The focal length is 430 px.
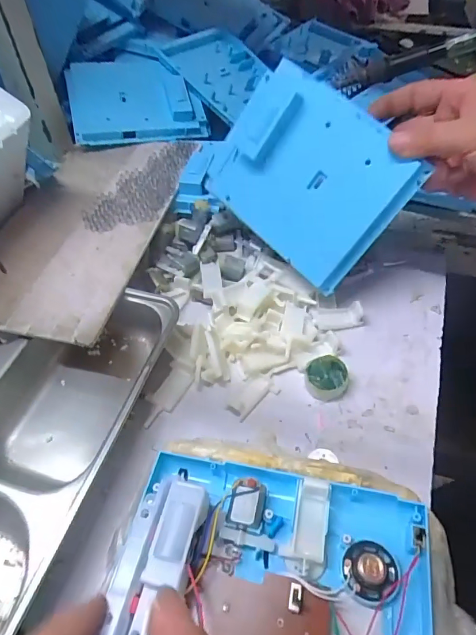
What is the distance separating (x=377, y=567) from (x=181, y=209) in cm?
35.9

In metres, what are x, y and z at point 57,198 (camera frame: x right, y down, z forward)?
(-0.192, -0.126, 0.458)

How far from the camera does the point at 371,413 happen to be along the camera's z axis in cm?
32.9

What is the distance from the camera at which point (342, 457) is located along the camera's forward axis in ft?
1.014

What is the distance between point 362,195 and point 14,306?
29.0cm

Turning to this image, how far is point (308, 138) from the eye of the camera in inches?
13.40

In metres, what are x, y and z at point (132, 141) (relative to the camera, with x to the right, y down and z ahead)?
(-0.126, -0.210, 0.515)

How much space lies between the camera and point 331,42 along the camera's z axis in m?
0.710

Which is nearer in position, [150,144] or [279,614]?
[279,614]

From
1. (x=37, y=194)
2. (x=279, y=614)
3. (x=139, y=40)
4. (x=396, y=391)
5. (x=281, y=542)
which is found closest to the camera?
(x=279, y=614)

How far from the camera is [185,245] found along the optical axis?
0.434 m

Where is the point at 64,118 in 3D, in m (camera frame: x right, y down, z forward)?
(-0.213, -0.244, 0.528)

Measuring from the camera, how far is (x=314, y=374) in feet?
1.102

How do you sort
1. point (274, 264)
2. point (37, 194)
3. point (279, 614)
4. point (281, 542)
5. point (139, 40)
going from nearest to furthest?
point (279, 614) → point (281, 542) → point (274, 264) → point (37, 194) → point (139, 40)

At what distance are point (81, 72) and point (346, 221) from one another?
40.7cm

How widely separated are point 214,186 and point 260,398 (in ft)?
0.644

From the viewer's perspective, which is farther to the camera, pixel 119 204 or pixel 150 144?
pixel 150 144

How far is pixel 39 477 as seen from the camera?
29.4 centimetres

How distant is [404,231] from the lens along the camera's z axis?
1.425 ft

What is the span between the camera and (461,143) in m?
0.290

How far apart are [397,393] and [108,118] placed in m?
0.439

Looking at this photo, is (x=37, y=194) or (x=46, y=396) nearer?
(x=46, y=396)

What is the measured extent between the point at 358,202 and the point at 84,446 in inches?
10.73
